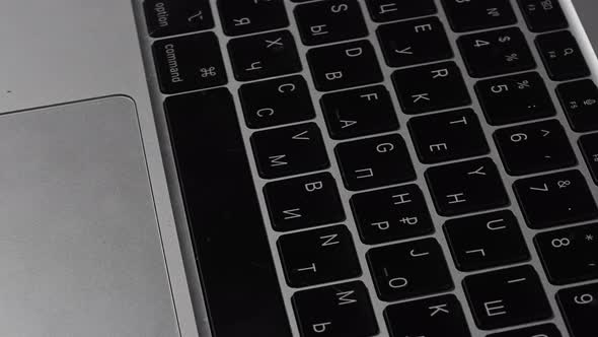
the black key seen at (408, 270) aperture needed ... 0.6 inches.
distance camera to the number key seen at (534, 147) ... 11.3 inches.
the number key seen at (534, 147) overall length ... 0.6 inches.
